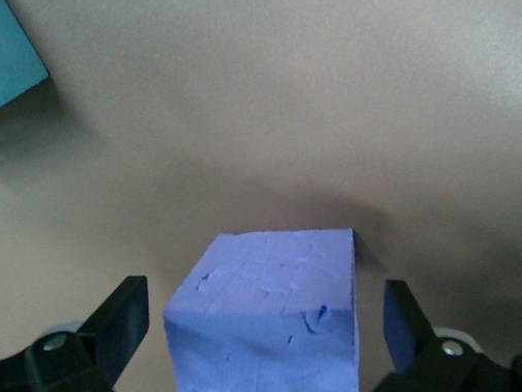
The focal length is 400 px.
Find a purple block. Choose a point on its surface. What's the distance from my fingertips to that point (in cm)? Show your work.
Where the fingertips would meet: at (267, 299), depth ≈ 16.4 cm
Purple block: at (260, 318), depth ≈ 12.2 cm
Forward = object depth − fingertip depth = 12.2 − 16.4 = -4.2 cm
Right of the fingertips ≈ 0.1 cm
Down from the fingertips ≈ -1.0 cm
Total distance = √(forward² + right² + down²) = √((-4.2)² + 0.1² + (-1.0)²) = 4.3 cm
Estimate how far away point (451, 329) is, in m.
0.181
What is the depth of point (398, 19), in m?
0.153
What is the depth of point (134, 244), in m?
0.193
